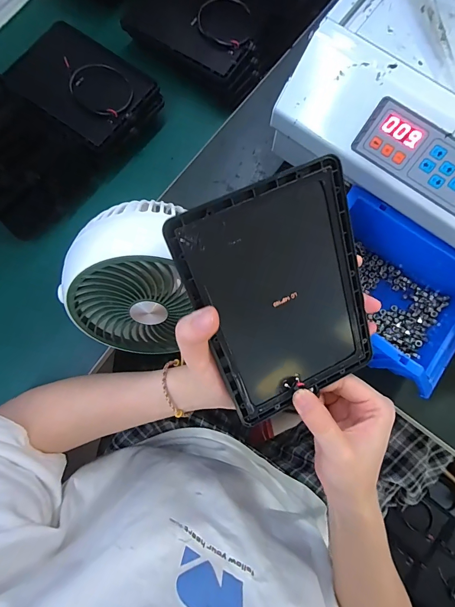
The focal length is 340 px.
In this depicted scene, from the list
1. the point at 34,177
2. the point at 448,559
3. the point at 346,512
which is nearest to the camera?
the point at 346,512

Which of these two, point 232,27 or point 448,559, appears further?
point 448,559

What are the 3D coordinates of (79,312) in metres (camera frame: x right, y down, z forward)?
(-0.125, 0.008, 0.285)

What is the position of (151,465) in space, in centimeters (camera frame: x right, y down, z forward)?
(-8.0, 17.0, 35.4)

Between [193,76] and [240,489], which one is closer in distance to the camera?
[240,489]

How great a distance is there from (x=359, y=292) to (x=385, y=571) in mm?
251

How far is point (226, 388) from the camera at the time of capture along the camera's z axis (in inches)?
9.28

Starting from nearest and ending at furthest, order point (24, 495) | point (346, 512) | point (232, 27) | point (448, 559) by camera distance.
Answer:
point (24, 495) → point (346, 512) → point (232, 27) → point (448, 559)

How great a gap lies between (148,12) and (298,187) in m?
0.508

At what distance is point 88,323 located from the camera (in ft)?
0.965

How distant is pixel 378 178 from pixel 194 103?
26.7cm

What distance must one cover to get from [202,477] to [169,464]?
37mm

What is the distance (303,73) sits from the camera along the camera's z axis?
10.96 inches

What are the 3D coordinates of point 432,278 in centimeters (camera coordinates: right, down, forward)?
(22.3, -2.8, 36.8)

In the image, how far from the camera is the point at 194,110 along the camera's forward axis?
0.432 m

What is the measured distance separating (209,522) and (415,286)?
31.8cm

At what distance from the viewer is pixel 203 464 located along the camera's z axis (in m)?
0.375

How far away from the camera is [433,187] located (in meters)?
0.269

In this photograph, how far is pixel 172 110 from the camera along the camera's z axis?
432 mm

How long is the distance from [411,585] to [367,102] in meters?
0.951

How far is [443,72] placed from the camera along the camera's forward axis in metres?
0.258

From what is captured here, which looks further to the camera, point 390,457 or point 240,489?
point 390,457

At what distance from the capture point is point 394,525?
2.551ft
